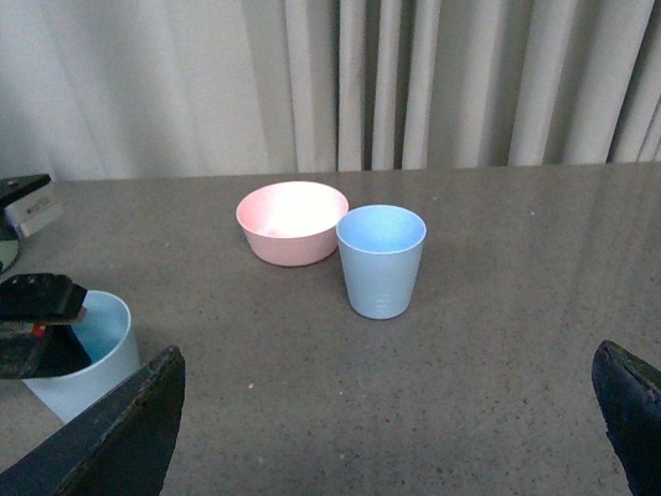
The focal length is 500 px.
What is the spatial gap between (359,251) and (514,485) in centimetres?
19.7

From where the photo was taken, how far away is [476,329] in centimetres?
42.8

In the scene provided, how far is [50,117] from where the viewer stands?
67.5 cm

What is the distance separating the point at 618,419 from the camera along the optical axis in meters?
0.090

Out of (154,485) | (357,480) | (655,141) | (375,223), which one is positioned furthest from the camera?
(655,141)

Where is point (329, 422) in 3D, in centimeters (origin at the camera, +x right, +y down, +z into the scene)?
(-0.1, 12.5, 35.4)

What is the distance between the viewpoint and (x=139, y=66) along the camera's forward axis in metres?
0.635

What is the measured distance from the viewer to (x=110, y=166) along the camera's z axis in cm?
71.1

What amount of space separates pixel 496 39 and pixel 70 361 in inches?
22.72

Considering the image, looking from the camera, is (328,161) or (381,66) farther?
(328,161)

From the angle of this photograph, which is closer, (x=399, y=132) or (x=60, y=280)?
(x=60, y=280)

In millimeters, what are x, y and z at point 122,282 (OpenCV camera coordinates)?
(-211, 35, 507)

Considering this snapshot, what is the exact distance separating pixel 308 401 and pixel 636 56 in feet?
1.895

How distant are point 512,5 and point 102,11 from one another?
49.9cm

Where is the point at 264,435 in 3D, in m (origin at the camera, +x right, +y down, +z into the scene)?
(-0.046, 0.132, 0.348)

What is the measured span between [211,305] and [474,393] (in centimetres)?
24.8

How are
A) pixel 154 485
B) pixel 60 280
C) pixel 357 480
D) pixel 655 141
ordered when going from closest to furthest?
pixel 154 485 < pixel 60 280 < pixel 357 480 < pixel 655 141

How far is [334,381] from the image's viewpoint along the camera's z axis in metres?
0.385

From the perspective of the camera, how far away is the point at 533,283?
0.478 meters

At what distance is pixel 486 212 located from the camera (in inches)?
23.41

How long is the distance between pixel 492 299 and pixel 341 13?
369mm

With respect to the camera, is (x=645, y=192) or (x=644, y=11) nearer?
(x=644, y=11)

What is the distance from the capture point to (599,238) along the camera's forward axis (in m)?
0.539
